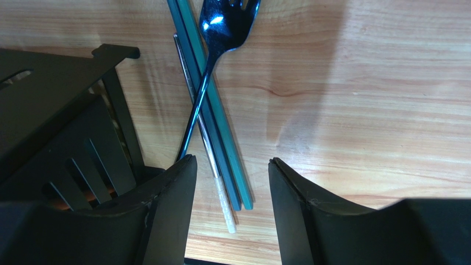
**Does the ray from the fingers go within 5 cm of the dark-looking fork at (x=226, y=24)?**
no

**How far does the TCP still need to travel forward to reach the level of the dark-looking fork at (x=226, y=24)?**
2.6 cm

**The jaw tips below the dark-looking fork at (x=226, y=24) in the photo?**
yes

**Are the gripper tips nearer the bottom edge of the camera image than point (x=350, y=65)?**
yes

